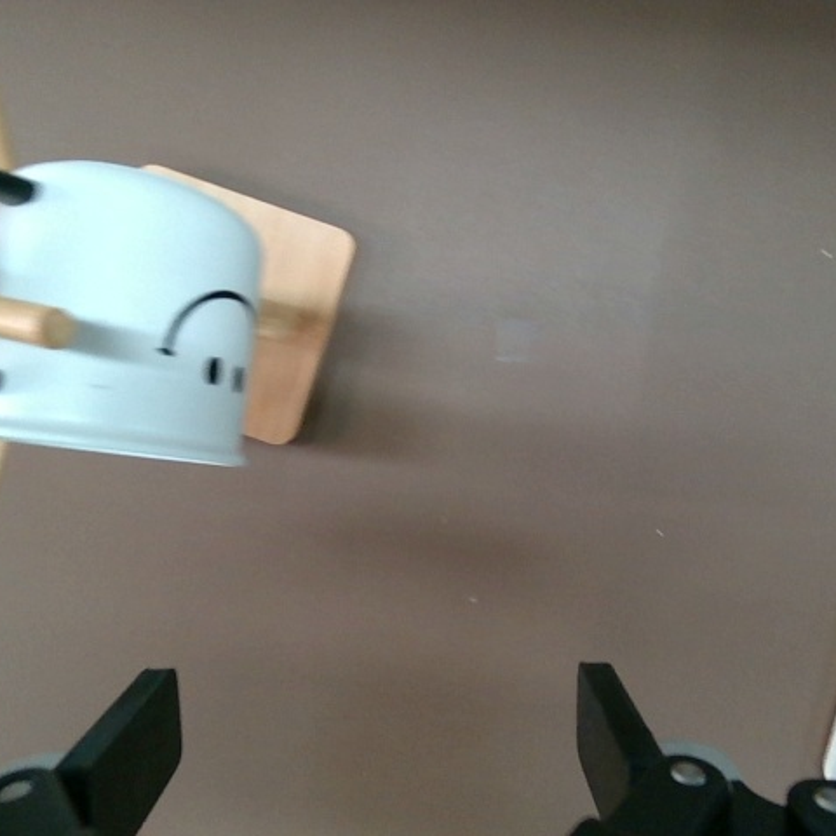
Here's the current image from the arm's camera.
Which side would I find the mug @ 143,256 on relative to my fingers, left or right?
The mug @ 143,256? left.
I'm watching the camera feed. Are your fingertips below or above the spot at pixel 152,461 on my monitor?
In the photo, the fingertips are below the spot at pixel 152,461.
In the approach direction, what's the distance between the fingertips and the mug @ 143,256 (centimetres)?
4.7 centimetres more.
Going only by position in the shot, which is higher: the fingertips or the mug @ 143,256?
In the shot, the mug @ 143,256 appears higher than the fingertips.
